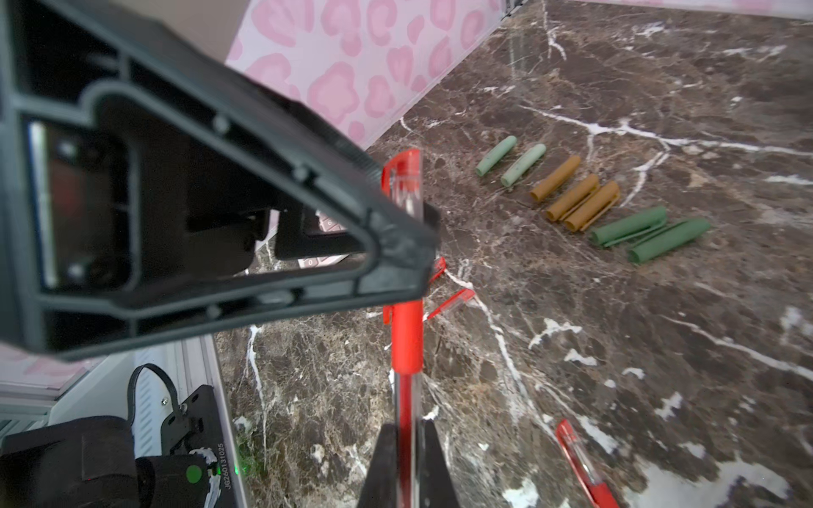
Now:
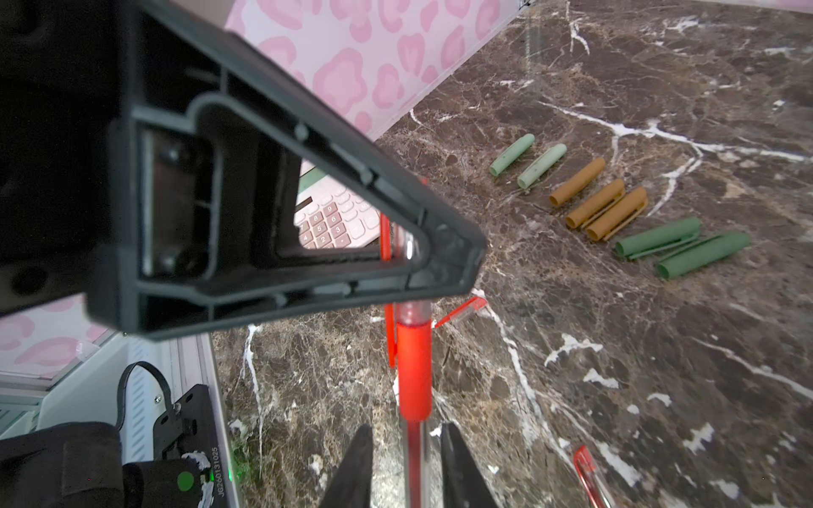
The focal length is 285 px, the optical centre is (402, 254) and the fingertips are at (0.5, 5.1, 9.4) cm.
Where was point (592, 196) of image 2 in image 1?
[570, 190]
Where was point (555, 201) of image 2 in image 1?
[536, 197]
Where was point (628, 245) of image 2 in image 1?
[603, 234]
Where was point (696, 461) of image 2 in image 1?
[667, 426]
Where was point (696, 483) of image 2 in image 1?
[667, 447]
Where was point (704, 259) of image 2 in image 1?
[671, 244]
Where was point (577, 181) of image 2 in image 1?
[556, 178]
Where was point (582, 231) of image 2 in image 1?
[561, 223]
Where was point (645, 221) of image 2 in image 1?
[619, 211]
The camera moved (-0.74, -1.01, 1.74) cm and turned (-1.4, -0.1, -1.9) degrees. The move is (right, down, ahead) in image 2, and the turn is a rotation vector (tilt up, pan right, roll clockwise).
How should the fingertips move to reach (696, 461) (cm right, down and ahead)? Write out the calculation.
In image 1: (667, 426)
Lens distortion: small
Corrected for the turn = (667, 426) rotated by (1.4, 0.1, 1.9) degrees = (658, 425)
Shift in x = 658 - 696 = -38 px
Pixels from centre = 658 - 402 = 256 px
Depth = (focal length * move right - pixels from centre * move ahead) / shift = (285 * (-0.74) - 256 * 1.74) / (-38) = (-210.9 - 445.44) / (-38) = -656.34 / (-38) = 17.3 cm
Right of the camera ~ 17.9 cm
Down from the camera ~ 11.7 cm
Offset = (right, down, depth) - fingertips = (17.9, 11.7, 17.3) - (0.5, 5.1, 9.4) = (17.4, 6.6, 7.9) cm
Would the fingertips close on that exact spot? no
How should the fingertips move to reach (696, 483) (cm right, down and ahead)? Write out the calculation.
In image 1: (667, 447)
Lens distortion: small
Corrected for the turn = (667, 447) rotated by (1.4, 0.1, 1.9) degrees = (657, 446)
Shift in x = 657 - 696 = -39 px
Pixels from centre = 657 - 402 = 255 px
Depth = (focal length * move right - pixels from centre * move ahead) / shift = (285 * (-0.74) - 255 * 1.74) / (-39) = (-210.9 - 443.7) / (-39) = -654.6 / (-39) = 16.8 cm
Right of the camera ~ 17.4 cm
Down from the camera ~ 12.6 cm
Offset = (right, down, depth) - fingertips = (17.4, 12.6, 16.8) - (0.5, 5.1, 9.4) = (16.9, 7.5, 7.4) cm
Would the fingertips close on that exact spot? no
